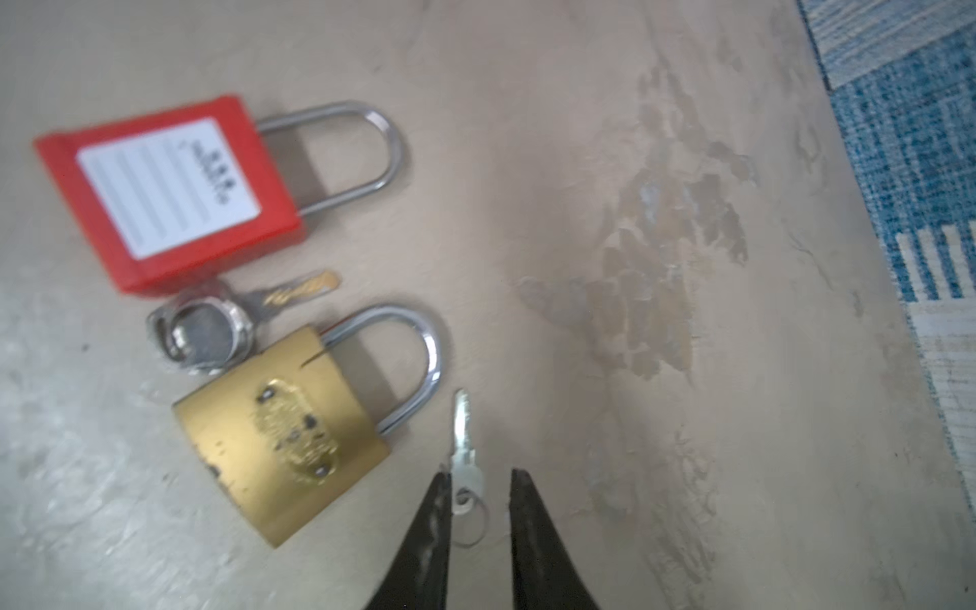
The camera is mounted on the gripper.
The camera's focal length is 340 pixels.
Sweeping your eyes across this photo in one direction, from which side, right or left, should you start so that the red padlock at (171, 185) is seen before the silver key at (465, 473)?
Left.
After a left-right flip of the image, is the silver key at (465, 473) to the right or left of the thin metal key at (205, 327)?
Left.
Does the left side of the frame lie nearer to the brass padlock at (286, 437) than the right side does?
Yes.
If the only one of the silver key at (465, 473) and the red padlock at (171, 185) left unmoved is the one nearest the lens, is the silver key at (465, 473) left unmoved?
No.
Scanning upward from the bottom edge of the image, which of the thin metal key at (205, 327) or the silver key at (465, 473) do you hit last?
The thin metal key.
